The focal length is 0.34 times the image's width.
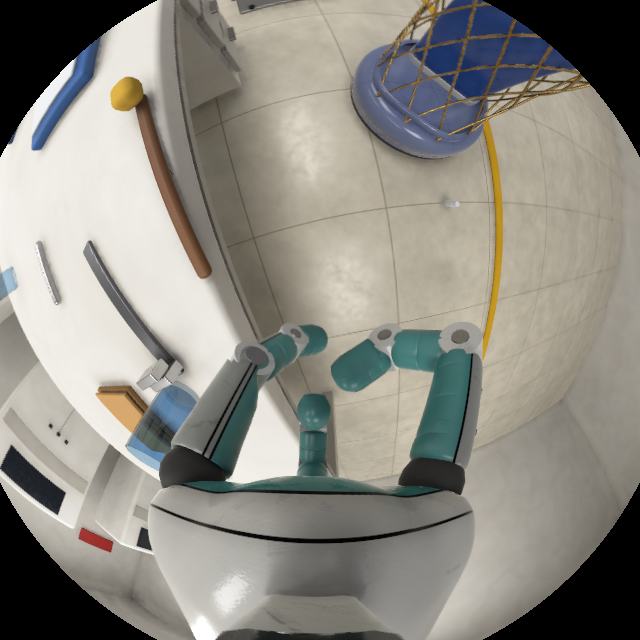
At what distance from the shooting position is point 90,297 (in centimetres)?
18.4

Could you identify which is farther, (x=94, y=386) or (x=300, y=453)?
(x=94, y=386)

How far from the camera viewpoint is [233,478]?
1.535 feet

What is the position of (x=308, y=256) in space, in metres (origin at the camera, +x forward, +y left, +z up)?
(0.941, 0.052, 0.285)

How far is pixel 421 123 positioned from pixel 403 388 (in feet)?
4.913

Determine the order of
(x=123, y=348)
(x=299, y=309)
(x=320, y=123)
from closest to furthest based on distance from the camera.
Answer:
1. (x=123, y=348)
2. (x=320, y=123)
3. (x=299, y=309)

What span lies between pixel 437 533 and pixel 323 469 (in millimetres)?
103

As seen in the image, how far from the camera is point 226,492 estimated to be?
28 mm

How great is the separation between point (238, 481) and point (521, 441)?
3.947 m

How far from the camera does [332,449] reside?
1006 millimetres

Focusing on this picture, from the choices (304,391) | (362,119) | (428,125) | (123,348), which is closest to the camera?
(123,348)

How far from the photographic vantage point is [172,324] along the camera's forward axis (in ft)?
0.679

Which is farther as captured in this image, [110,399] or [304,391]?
[304,391]

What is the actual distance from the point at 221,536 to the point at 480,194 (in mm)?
1280

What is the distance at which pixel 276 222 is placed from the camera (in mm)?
860

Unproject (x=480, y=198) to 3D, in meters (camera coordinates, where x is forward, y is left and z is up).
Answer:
(0.755, -0.809, 0.612)

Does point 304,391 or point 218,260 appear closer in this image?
point 218,260

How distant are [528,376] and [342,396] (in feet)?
6.711

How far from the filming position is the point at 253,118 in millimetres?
606

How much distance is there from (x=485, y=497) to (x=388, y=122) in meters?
3.787

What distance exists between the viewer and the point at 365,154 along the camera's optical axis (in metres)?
0.706

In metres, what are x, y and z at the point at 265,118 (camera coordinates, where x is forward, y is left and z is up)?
(0.611, 0.230, 0.851)

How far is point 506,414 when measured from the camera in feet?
5.941
